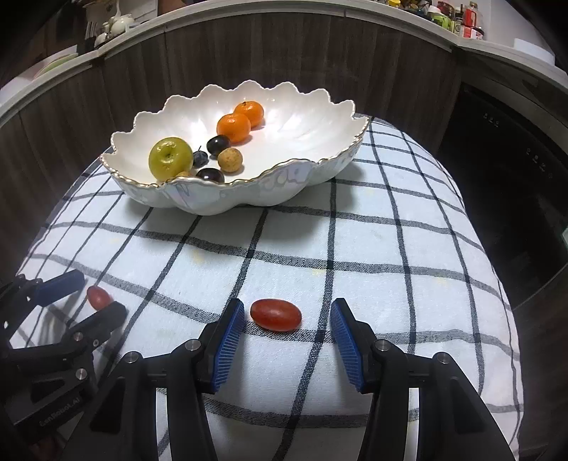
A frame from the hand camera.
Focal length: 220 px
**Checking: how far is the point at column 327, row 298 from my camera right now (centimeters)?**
I'd estimate 14 cm.

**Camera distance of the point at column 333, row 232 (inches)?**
About 7 in from the camera.

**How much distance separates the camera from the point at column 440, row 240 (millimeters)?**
Its depth is about 163 mm.

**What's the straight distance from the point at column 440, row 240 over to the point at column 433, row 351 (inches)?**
Roughly 4 in in a straight line.

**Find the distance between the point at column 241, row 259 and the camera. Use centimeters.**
Depth: 15 cm.

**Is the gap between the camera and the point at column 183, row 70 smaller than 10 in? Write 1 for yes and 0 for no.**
0

